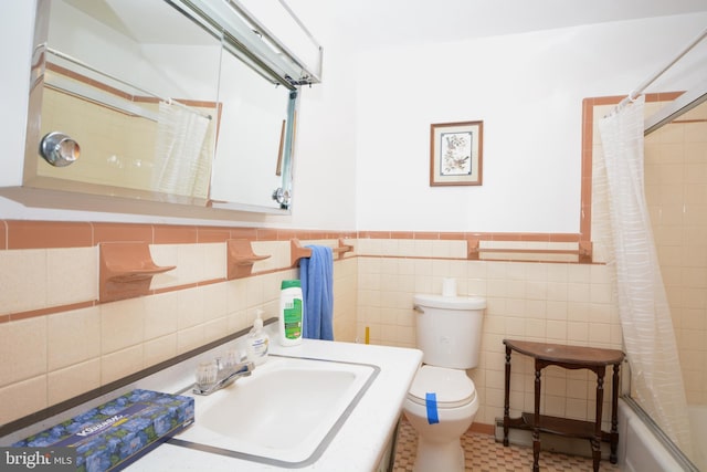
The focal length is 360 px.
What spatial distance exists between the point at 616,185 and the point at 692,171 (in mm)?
402

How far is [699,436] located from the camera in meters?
1.80

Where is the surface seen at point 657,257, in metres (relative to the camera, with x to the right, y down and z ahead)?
(1.56, 0.11, 1.87)

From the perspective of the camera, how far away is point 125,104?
2.38 feet

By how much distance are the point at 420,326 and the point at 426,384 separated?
1.42 feet

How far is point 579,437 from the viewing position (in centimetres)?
184

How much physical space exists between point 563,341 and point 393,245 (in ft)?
3.68

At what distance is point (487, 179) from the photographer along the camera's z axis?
2.22 metres

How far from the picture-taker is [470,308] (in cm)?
207

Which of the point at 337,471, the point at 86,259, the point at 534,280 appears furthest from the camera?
the point at 534,280

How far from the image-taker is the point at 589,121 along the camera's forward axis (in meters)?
2.05

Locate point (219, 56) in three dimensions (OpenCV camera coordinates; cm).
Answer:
(-37, -49, 101)

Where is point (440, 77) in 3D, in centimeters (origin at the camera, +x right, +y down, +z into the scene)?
(55, -100, 231)

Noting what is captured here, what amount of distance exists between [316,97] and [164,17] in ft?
3.28

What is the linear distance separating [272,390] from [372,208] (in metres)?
1.58

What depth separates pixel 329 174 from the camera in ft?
6.45

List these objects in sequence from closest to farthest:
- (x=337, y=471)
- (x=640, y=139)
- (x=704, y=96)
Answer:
(x=337, y=471) → (x=704, y=96) → (x=640, y=139)

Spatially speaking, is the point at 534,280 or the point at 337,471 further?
the point at 534,280

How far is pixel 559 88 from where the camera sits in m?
2.11

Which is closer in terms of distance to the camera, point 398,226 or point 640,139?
point 640,139

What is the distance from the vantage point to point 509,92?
7.18ft

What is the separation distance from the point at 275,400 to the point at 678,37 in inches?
105
